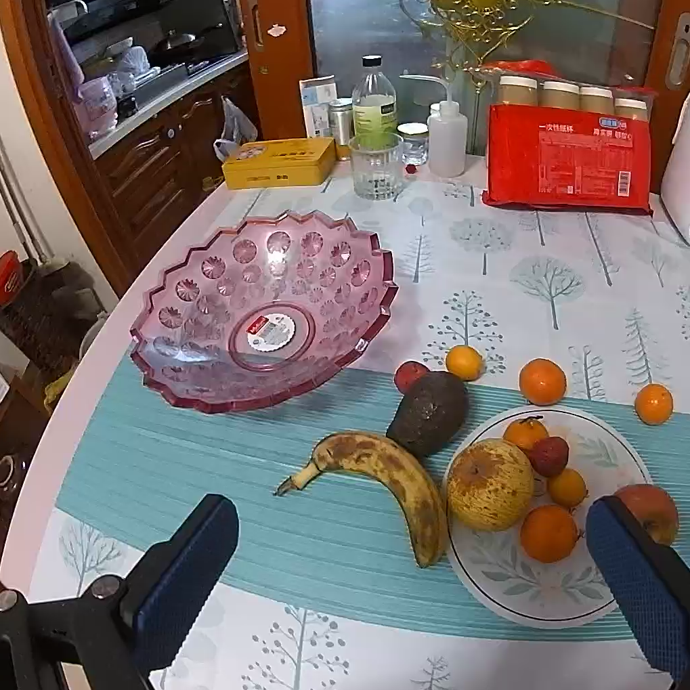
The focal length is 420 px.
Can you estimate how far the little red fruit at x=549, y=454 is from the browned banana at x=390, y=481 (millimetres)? They're about 124 mm apart.
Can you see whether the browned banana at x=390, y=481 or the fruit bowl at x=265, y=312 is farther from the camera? The fruit bowl.
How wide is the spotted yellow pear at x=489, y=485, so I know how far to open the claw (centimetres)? My estimate is 6.8 cm.
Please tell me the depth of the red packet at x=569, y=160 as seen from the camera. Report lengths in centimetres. That's 51.6 cm.
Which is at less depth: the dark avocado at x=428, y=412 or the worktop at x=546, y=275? The dark avocado is closer to the camera.
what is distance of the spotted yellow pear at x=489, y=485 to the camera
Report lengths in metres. Approximately 0.288 m.
